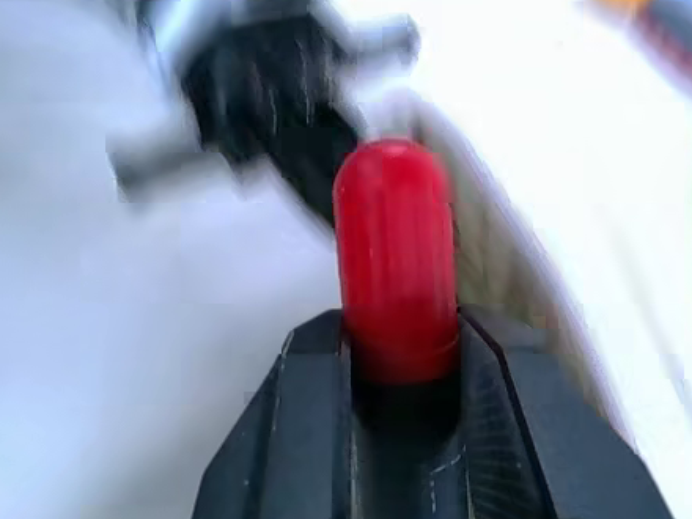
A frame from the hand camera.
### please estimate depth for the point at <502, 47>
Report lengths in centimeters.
around 49.2 cm

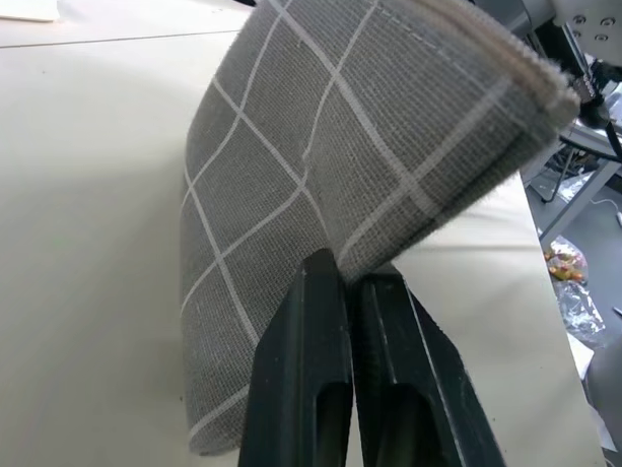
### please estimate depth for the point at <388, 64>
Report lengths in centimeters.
around 8.0 cm

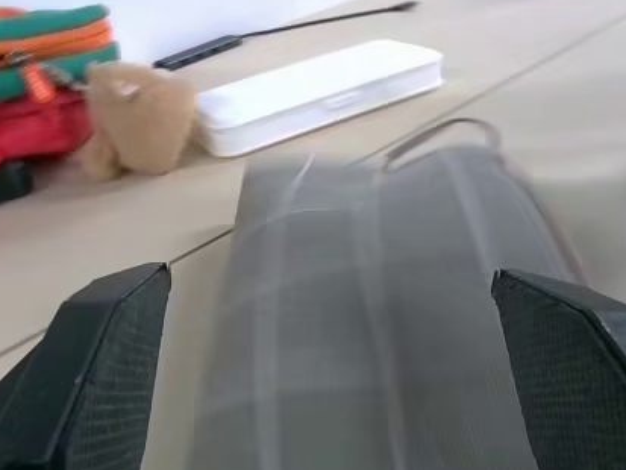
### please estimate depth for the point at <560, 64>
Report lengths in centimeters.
around 50.2 cm

